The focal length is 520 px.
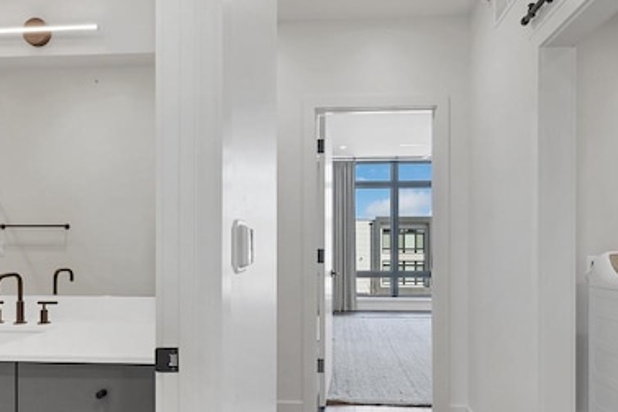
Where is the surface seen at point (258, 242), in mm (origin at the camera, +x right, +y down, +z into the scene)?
(-177, 129, 1801)

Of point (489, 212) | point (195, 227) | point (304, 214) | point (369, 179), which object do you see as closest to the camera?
point (195, 227)

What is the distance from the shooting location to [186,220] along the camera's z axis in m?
1.17

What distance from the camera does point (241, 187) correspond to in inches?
59.8

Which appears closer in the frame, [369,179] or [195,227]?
[195,227]

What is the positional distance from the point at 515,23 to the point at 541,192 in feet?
2.99

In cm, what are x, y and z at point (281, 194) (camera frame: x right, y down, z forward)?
(-19, -7, 360)

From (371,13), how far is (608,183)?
187cm

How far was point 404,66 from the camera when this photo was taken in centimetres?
362

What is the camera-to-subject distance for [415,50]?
3629 mm

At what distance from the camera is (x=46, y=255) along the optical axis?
2.18 metres

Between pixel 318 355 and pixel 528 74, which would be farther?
pixel 318 355

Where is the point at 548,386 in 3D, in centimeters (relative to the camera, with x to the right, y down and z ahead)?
(102, 77, 215)

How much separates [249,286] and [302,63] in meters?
2.37

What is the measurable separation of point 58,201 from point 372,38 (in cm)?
238

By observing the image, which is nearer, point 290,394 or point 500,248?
point 500,248

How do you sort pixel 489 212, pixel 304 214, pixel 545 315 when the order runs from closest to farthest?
1. pixel 545 315
2. pixel 489 212
3. pixel 304 214

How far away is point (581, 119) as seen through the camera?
3.24 m

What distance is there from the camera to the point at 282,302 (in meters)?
3.55

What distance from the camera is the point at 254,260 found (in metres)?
1.74

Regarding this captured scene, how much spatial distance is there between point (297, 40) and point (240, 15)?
89.7 inches

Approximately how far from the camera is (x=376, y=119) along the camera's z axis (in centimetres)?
652

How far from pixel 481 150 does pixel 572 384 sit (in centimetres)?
154
